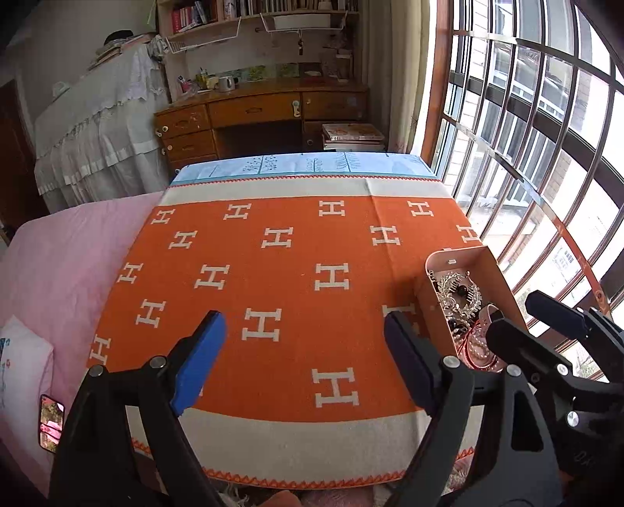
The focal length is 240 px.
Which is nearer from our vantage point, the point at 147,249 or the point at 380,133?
the point at 147,249

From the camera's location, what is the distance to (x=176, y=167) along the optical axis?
1301mm

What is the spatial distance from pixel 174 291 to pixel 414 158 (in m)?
0.640

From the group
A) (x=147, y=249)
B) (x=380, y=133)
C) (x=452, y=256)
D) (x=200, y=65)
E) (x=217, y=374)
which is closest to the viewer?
(x=217, y=374)

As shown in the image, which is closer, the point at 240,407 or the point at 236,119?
the point at 240,407

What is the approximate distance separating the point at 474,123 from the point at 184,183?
94.8 centimetres

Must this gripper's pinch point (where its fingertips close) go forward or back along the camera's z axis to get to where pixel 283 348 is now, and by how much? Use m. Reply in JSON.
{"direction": "forward", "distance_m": 0.132}

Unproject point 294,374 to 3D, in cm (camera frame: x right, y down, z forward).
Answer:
(-1.3, 14.5, 24.0)

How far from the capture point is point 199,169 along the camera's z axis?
22.73 inches

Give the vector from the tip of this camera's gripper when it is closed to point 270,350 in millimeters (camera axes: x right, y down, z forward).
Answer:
(-41, 90, 130)

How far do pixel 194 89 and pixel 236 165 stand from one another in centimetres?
124.1

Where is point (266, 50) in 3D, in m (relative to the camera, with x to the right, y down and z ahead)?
(-0.271, -1.337, 1.232)

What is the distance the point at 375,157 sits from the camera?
58.0 centimetres

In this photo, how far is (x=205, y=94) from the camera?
3.785 feet

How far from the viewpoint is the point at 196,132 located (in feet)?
3.773

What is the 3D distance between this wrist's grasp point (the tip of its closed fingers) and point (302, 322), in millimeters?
167

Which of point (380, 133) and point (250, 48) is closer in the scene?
point (380, 133)

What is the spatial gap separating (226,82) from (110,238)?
1.023 metres

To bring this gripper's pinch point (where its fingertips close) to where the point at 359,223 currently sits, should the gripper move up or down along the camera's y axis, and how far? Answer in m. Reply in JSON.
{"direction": "up", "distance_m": 0.071}

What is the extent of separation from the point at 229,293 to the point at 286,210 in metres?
0.189

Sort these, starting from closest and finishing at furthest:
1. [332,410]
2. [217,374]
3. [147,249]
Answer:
[332,410]
[217,374]
[147,249]

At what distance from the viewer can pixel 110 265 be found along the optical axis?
52.6 cm

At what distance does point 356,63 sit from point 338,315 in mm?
1532

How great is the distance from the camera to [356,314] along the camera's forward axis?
28.9cm

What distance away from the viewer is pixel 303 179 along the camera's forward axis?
506 mm

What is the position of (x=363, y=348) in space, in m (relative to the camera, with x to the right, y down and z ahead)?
(0.067, 0.121, 0.257)

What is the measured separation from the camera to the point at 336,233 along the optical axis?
38.9cm
